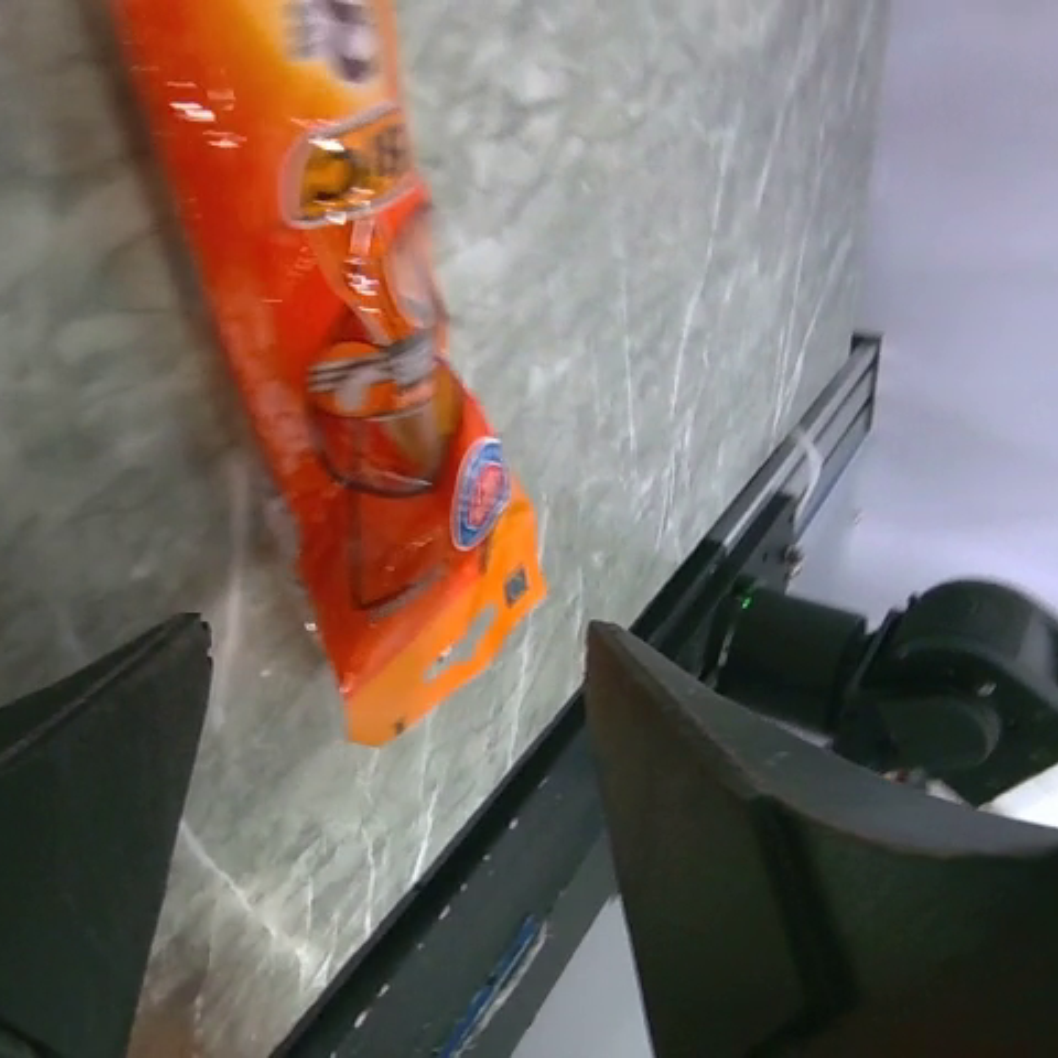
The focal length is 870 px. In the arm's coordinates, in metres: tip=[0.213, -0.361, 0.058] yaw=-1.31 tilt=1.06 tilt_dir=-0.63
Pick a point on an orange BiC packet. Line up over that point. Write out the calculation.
Orange BiC packet: pixel (272, 109)
Where the gripper would land: (222, 581)
Gap right in the picture ≈ -0.007 m (measured parallel to the ground, though from here the point appears right of the landing spot)
Gap up in the picture ≈ 0.084 m
Picture right, in the arm's axes = (cos(yaw), sin(yaw)) = (cos(-1.31), sin(-1.31)) = (0.258, -0.966)
Picture up, in the arm's axes = (-sin(yaw), cos(yaw)) = (0.966, 0.258)
Move = gap right × picture right + gap up × picture up = -0.007 × (0.258, -0.966) + 0.084 × (0.966, 0.258) = (0.079, 0.028) m
Target = tip + move = (0.213, -0.361) + (0.079, 0.028) = (0.292, -0.333) m
Length of the move = √(0.079² + 0.028²) = 0.084 m
Already lined up (within 0.02 m)? 0.084 ≥ 0.02, so no
